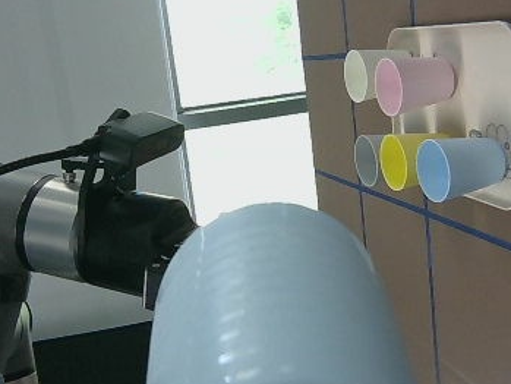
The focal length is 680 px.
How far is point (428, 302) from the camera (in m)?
1.068
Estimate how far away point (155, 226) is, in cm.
44.5
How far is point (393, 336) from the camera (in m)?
0.143
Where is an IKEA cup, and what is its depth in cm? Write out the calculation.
Position in the image: (397, 147)
Opposite edges: (413, 134), (413, 185)
Size in the image = 185 − 134 = 51 px
Real size ≈ 6.8 cm
Depth = focal length × real size ÷ size in the image = 680 × 6.8 ÷ 51 = 90.7 cm
